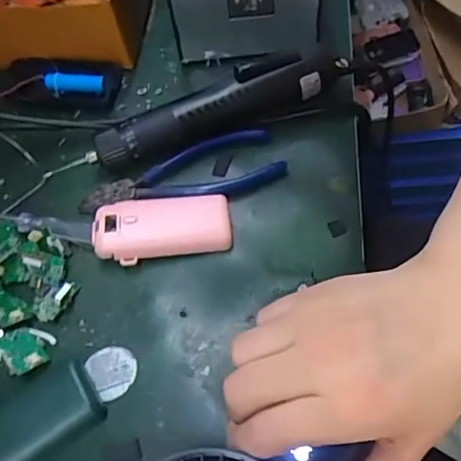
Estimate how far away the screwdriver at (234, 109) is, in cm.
41.1
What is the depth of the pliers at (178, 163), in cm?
39.7
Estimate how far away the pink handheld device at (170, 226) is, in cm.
37.0
